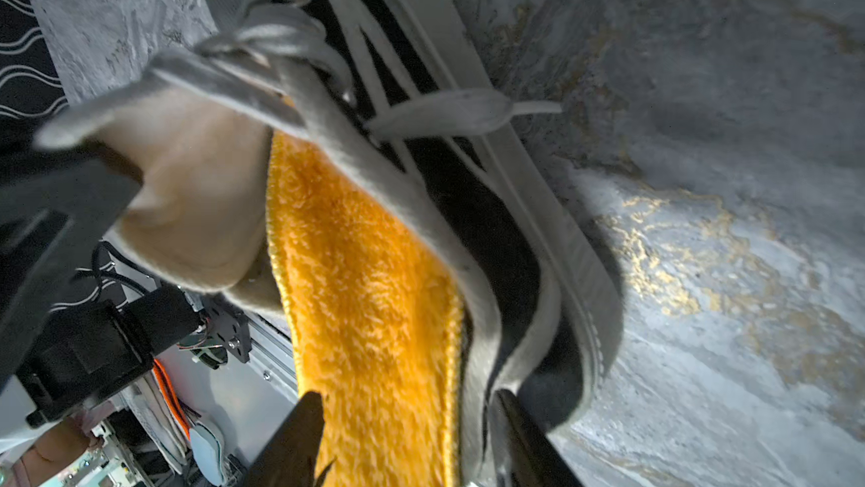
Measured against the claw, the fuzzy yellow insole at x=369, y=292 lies left.
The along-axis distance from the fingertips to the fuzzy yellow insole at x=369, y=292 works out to 3 cm.
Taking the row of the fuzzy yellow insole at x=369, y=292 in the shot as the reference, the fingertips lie below it.
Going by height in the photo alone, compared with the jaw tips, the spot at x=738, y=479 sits lower.
